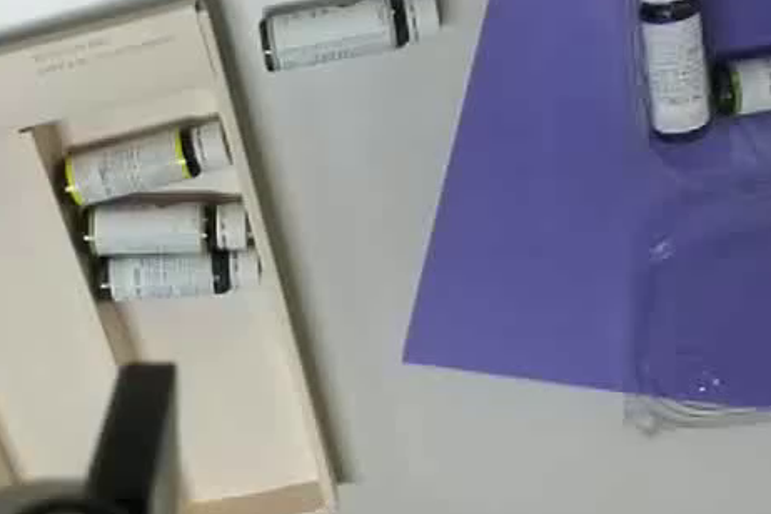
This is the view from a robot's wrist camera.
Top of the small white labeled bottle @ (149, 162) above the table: 2.6 cm
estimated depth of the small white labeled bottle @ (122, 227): 58.0 cm
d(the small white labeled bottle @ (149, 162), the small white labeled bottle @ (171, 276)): 6.0 cm
